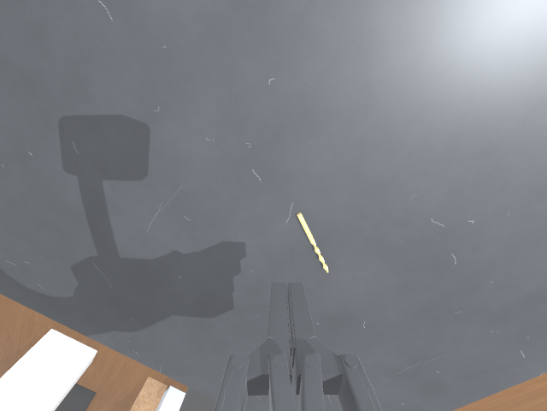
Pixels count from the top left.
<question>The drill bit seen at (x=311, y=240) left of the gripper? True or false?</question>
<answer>false</answer>
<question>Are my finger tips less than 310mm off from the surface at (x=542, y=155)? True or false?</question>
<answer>true</answer>
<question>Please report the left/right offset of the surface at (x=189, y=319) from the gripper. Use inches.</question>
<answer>4in left</answer>
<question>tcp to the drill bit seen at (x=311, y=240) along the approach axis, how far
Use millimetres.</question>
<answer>~58mm</answer>
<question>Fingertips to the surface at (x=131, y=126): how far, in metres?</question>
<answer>~0.15m</answer>
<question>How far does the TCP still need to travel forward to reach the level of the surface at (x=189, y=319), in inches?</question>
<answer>~3in</answer>
